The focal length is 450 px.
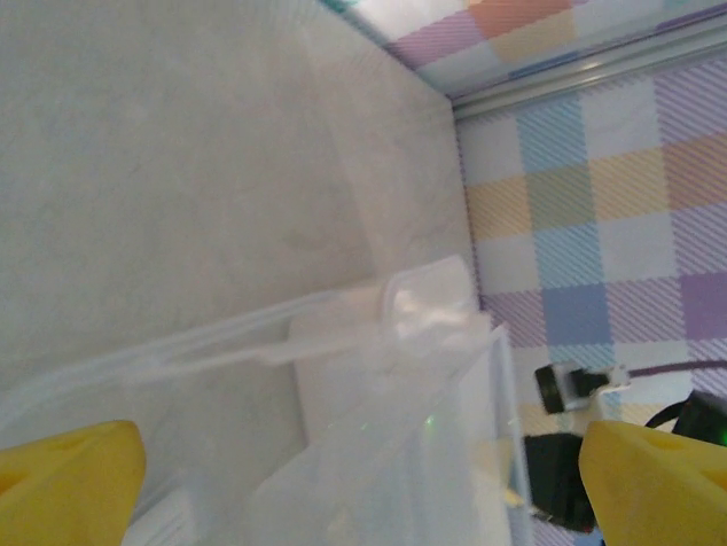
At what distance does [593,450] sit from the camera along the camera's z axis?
89mm

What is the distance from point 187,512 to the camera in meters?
0.188

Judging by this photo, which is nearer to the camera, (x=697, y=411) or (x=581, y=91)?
(x=697, y=411)

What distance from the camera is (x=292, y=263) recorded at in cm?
27.4

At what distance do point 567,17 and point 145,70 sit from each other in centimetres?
46.8

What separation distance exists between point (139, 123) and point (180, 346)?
0.098 m

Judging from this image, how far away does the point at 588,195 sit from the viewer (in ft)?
2.106

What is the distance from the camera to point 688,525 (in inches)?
2.56

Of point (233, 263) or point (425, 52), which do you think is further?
point (425, 52)

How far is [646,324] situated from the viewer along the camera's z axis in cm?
62.1

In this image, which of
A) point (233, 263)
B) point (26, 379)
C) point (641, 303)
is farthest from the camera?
point (641, 303)

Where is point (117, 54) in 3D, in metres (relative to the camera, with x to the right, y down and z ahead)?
(-0.103, -0.092, 0.186)

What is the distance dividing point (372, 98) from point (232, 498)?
0.340m

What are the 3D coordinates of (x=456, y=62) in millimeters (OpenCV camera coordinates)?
(113, -255, 545)

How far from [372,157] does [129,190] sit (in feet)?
0.800

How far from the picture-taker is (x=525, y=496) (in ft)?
1.073

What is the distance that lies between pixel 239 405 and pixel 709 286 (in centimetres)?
62.8

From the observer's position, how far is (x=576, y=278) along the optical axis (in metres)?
0.659

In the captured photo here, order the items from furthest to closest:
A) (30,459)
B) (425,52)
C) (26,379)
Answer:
(425,52) > (26,379) > (30,459)

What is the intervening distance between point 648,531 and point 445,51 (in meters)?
0.530

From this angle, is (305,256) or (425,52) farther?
(425,52)

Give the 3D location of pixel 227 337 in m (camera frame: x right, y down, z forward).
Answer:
(-0.067, 0.032, 0.220)

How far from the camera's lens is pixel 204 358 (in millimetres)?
206
